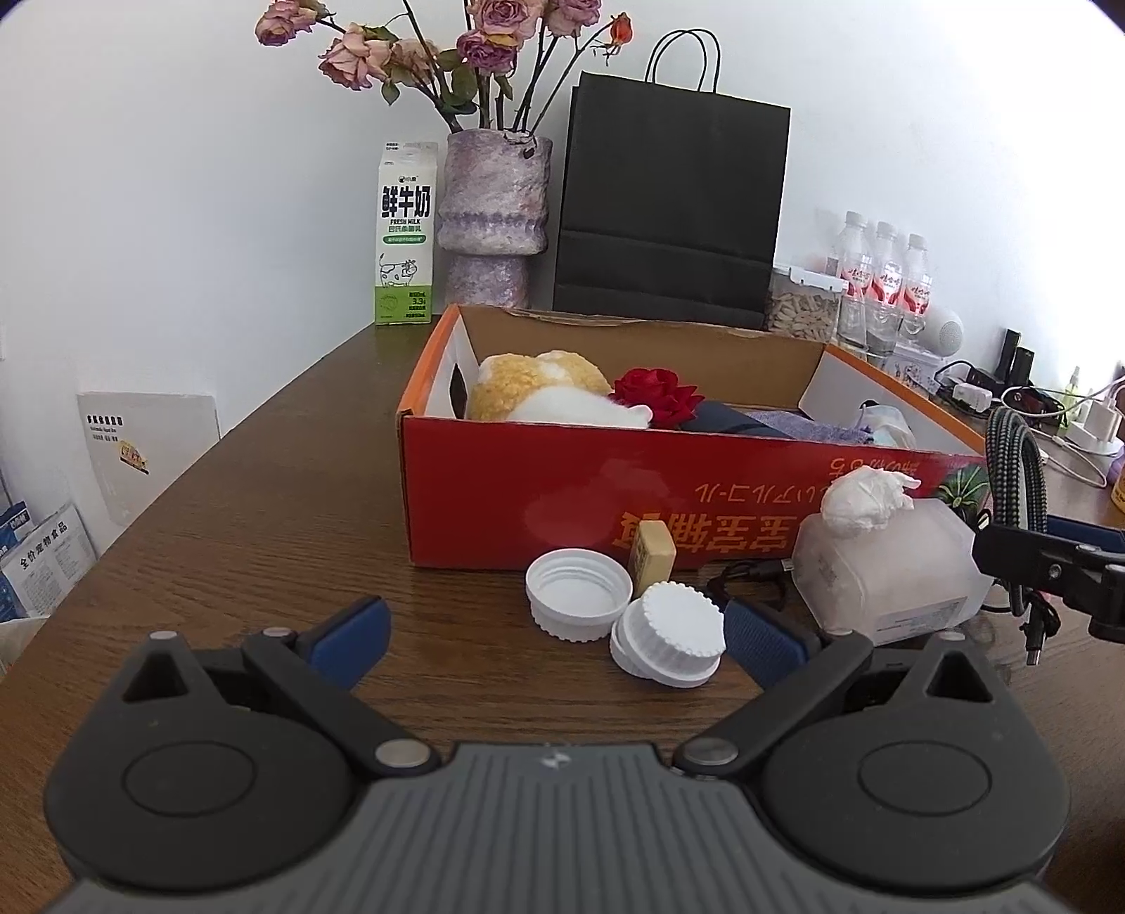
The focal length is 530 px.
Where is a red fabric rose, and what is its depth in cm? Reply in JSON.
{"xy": [658, 388], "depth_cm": 30.5}
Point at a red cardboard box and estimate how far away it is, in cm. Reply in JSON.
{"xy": [490, 493], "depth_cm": 20.3}
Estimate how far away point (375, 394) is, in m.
0.405
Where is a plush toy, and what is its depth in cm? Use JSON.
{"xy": [556, 385], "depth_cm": 28.7}
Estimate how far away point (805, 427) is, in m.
0.326
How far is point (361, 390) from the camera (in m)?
0.410
